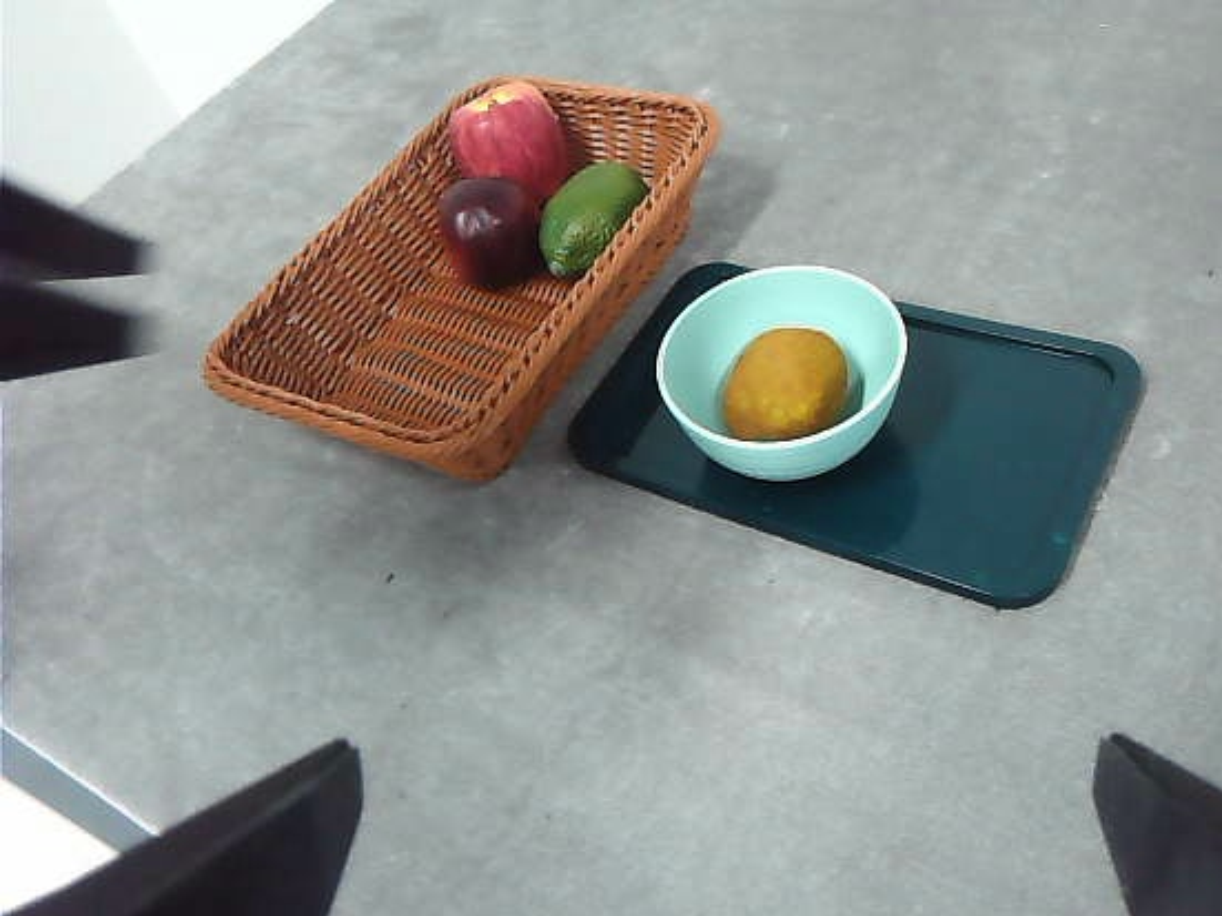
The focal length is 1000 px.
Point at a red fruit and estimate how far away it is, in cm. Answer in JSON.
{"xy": [508, 136], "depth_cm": 59.6}
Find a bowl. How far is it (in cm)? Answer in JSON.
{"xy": [779, 453], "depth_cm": 44.4}
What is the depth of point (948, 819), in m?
0.391
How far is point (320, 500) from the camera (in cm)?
54.6
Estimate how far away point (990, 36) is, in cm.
69.9
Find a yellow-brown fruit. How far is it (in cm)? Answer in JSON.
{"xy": [783, 382], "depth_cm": 47.1}
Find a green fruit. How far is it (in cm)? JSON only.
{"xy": [588, 216], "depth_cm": 56.1}
